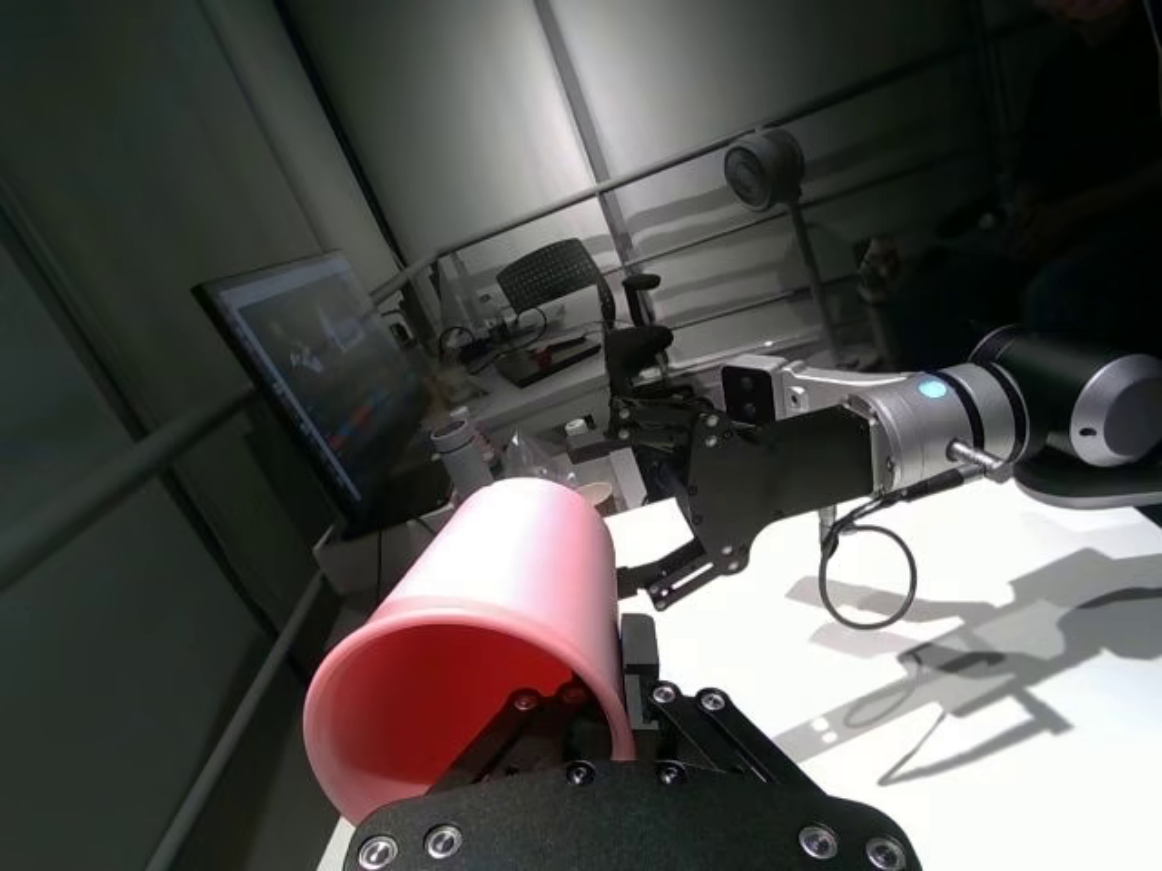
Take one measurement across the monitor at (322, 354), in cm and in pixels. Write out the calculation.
Actual size ≈ 46.8 cm
Opposite edges: (265, 269), (426, 509)
Size in the image = √((426 - 265)² + (509 - 269)²) = 289 px
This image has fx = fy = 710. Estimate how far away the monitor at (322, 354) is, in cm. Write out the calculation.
Distance = focal length × actual size / size in the image = 710 × 46.8 / 289 = 115.0 cm
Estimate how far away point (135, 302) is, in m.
1.334
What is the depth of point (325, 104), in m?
3.153
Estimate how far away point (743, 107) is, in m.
2.904
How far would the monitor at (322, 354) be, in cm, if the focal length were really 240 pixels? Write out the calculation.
Distance = focal length × actual size / size in the image = 240 × 46.8 / 289 = 38.9 cm
